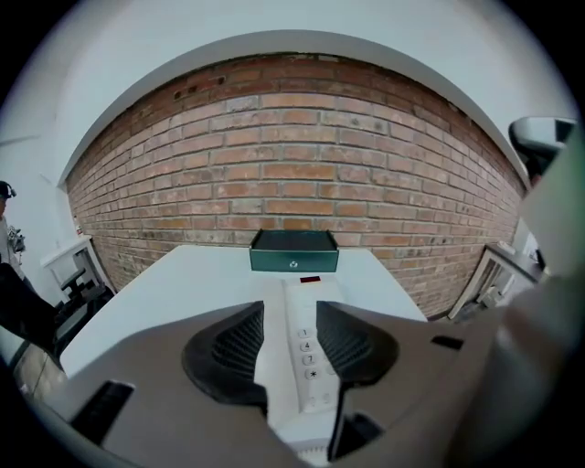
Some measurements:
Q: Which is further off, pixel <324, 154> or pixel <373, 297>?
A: pixel <324, 154>
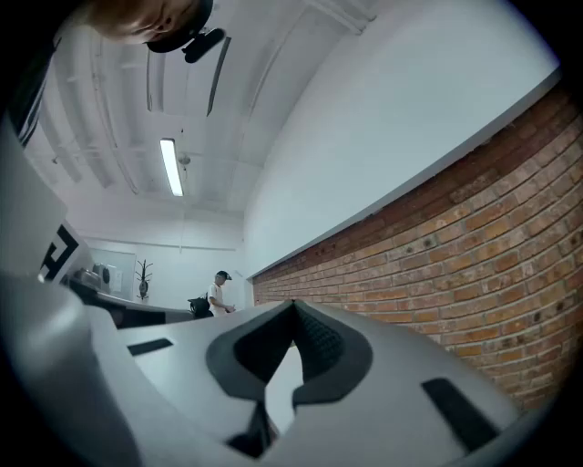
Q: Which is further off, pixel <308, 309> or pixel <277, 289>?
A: pixel <277, 289>
